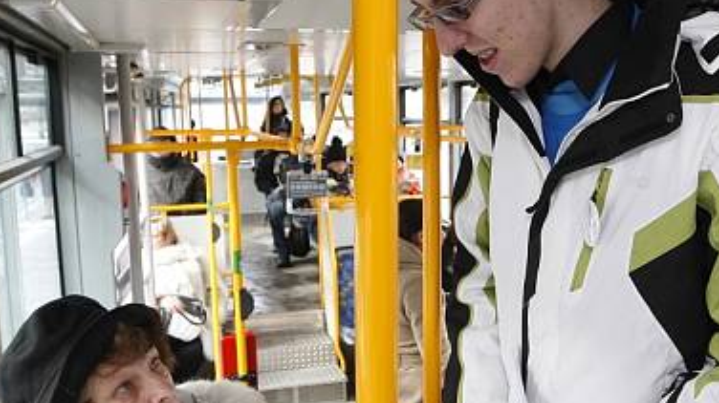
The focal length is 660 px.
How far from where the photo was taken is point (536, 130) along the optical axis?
1.07 metres

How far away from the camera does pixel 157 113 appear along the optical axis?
1112 centimetres

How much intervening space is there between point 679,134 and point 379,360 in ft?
1.92

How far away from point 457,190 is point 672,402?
536 mm

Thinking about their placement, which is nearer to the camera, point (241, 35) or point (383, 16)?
point (383, 16)

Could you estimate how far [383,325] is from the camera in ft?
1.85

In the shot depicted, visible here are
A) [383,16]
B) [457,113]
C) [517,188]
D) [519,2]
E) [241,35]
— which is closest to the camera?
[383,16]

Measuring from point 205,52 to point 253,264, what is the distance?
18.1 ft

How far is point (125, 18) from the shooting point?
75.1 inches

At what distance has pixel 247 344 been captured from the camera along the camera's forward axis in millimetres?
4601

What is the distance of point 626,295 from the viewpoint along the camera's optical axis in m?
0.96

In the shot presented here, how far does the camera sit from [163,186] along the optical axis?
6.30 m

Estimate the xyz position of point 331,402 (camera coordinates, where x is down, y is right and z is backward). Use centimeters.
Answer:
(144, -20, -469)

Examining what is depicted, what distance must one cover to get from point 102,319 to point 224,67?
4542 millimetres

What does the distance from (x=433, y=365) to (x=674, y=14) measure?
69 centimetres

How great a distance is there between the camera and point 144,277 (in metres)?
4.48

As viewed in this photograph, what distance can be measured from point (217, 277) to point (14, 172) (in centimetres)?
305

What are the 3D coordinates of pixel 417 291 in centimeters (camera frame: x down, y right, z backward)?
(44, 28, -320)

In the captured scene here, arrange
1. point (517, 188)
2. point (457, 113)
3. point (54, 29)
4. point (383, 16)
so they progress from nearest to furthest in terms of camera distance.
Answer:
point (383, 16) → point (517, 188) → point (54, 29) → point (457, 113)

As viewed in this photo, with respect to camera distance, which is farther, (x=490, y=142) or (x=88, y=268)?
(x=88, y=268)

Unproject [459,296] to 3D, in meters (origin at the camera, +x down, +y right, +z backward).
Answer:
(0.19, 0.20, -1.30)

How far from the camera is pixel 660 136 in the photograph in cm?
90
